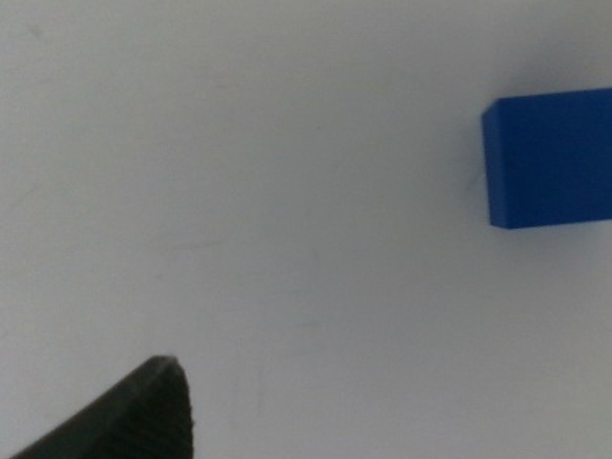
Depth estimate for the spot at pixel x=454, y=219, please.
A. 3.3 centimetres B. 31.8 centimetres C. 7.0 centimetres D. 15.0 centimetres
B
Depth of the spot at pixel x=309, y=254 from the viewer?
A. 8.6 centimetres B. 64.0 centimetres C. 32.7 centimetres D. 16.7 centimetres
C
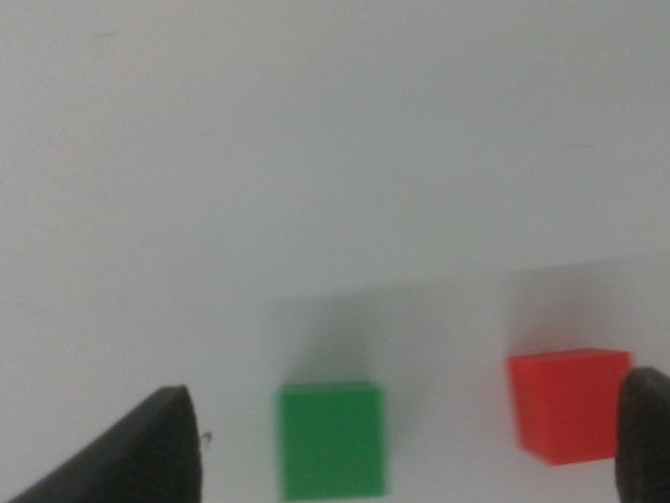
Depth estimate for the spot at pixel x=454, y=113, please.
A. 23.1 centimetres B. 38.3 centimetres
B
Depth of the spot at pixel x=84, y=291 from the viewer?
A. 52.9 centimetres B. 36.4 centimetres C. 111.4 centimetres D. 76.7 centimetres
B
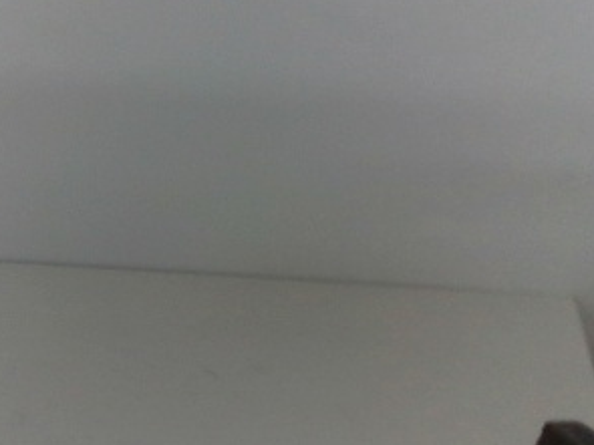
Depth estimate for the spot at pixel x=387, y=395, please.
A. 61.8 centimetres B. 122.9 centimetres C. 31.0 centimetres D. 15.6 centimetres
A
Depth of the spot at pixel x=262, y=178 from the viewer?
A. 136.2 centimetres B. 64.5 centimetres
B
